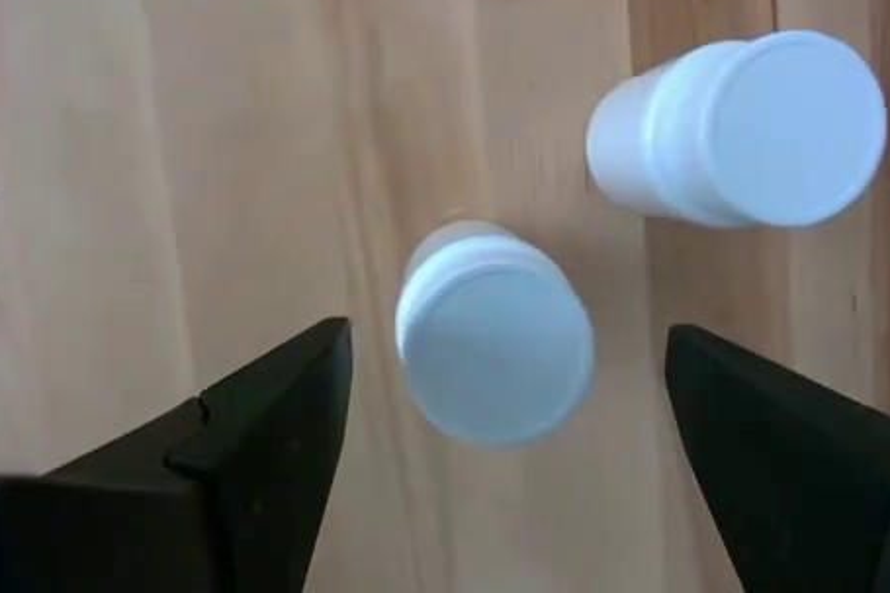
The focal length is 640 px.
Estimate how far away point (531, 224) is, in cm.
18.4
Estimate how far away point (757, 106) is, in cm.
11.2
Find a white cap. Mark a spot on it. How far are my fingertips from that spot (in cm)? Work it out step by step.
Where the fingertips would meet: pixel (520, 357), depth ≈ 11.0 cm
White cap: pixel (493, 329), depth ≈ 11.4 cm
Ahead = object depth - fingertip depth = 11.4 - 11.0 = 0.4 cm
Right of the fingertips ≈ -0.4 cm
Down from the fingertips ≈ -0.4 cm
Straight-line distance = √(ahead² + right² + down²) = √(0.4² + (-0.4)² + (-0.4)²) = 0.7 cm
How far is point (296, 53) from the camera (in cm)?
17.5
